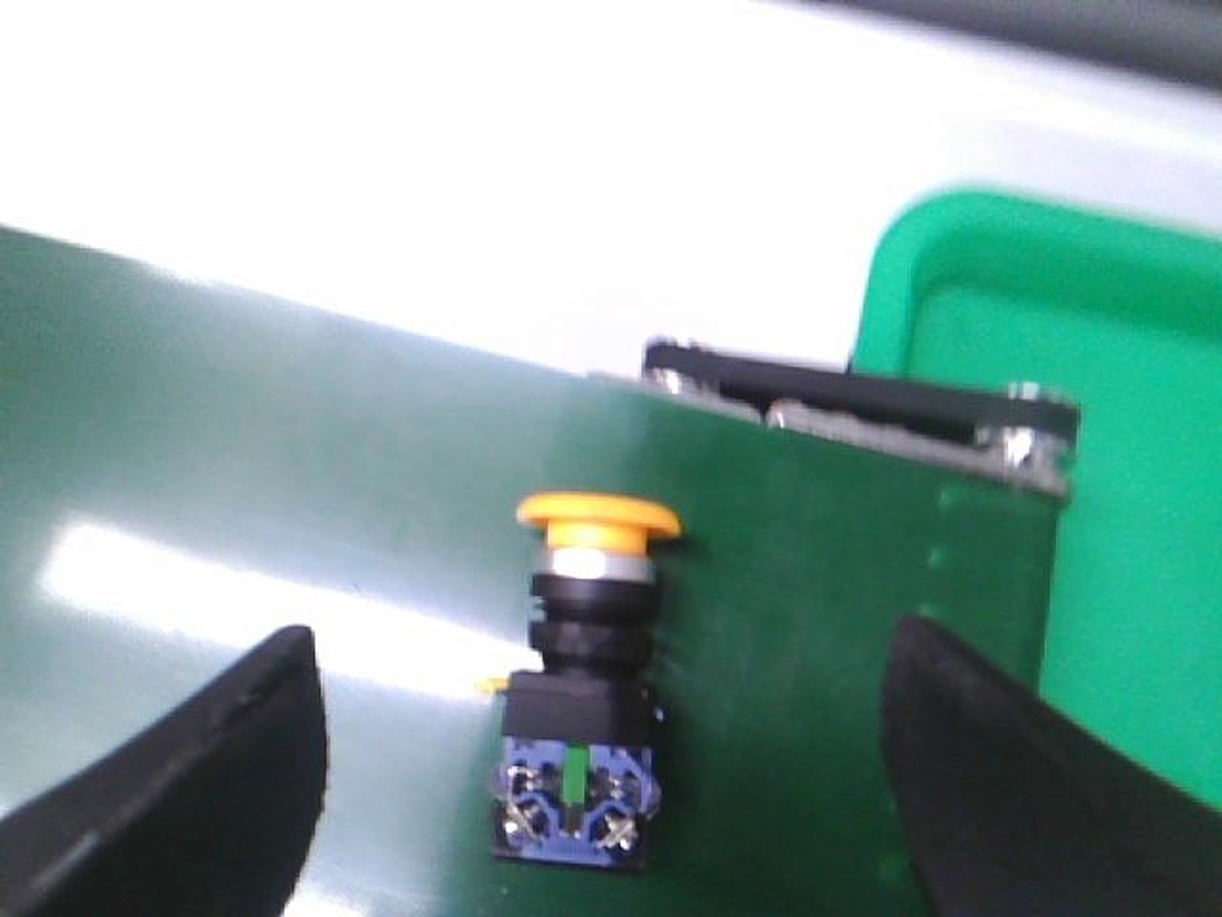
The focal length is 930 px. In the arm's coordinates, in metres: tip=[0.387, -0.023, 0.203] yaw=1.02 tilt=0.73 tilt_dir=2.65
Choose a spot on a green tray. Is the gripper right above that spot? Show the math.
Green tray: at (995, 291)
Where the gripper would land: (647, 739)
Gap right in the picture ≈ 0.123 m
Gap up in the picture ≈ 0.144 m
Picture right, in the arm's axes = (cos(yaw), sin(yaw)) = (cos(1.02), sin(1.02)) = (0.523, 0.852)
Picture up, in the arm's axes = (-sin(yaw), cos(yaw)) = (-0.852, 0.523)
Move = gap right × picture right + gap up × picture up = 0.123 × (0.523, 0.852) + 0.144 × (-0.852, 0.523) = (-0.058, 0.180) m
New position = tip + move = (0.387, -0.023) + (-0.058, 0.180) = (0.329, 0.157) m
Length of the move = √((-0.058)² + 0.180²) = 0.189 m
Lined up (within 0.02 m)? 0.189 ≥ 0.02, so no
